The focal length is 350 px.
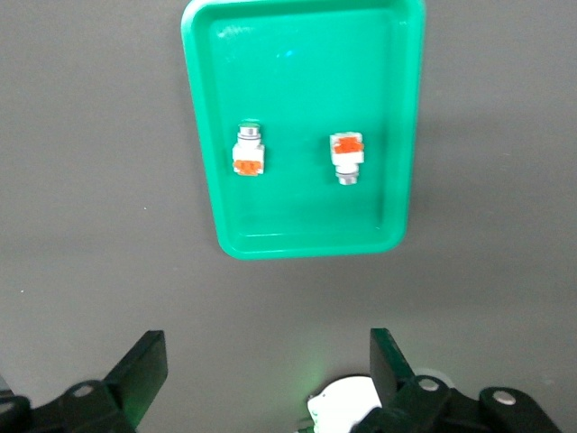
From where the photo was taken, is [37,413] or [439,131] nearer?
[37,413]

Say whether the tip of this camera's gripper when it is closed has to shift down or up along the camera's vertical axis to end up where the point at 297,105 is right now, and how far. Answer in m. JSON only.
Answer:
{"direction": "up", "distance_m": 0.207}

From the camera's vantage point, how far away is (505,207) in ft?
1.652

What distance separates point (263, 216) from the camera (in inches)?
20.05

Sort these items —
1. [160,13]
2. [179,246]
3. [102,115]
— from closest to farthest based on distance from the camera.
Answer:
[160,13] → [102,115] → [179,246]

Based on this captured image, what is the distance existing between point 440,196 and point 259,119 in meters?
0.275

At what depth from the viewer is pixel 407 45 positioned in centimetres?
38.8

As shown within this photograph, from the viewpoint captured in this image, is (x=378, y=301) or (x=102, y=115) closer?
(x=102, y=115)

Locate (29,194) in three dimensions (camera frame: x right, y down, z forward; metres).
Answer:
(-0.374, -0.037, 0.494)

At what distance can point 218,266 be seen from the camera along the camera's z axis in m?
0.550

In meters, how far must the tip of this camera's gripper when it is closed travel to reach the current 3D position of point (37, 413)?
0.090

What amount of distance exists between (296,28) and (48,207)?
1.397ft

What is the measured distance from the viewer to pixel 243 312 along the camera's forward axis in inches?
23.25

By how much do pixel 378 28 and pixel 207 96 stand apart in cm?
21.4

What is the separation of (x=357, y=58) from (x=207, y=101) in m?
0.187

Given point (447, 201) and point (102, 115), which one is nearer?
point (102, 115)

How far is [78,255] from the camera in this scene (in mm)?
540

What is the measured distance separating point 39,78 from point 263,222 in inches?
13.15

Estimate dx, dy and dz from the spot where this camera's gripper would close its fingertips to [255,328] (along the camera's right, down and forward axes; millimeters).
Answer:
(-52, 126, 443)

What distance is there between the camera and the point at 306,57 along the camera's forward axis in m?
0.416

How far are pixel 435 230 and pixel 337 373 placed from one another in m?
0.330

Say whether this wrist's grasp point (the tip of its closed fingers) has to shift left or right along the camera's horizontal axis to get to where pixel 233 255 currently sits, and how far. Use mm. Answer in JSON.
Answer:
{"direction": "left", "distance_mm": 73}

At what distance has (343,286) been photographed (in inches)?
22.29

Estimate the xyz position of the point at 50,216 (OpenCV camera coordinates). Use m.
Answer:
(-0.354, -0.006, 0.509)

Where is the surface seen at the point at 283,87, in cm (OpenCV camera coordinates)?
(-1.0, -16.5, 43.1)

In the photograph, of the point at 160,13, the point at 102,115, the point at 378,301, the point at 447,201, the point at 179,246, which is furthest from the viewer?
the point at 378,301

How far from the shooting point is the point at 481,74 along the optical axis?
16.70 inches
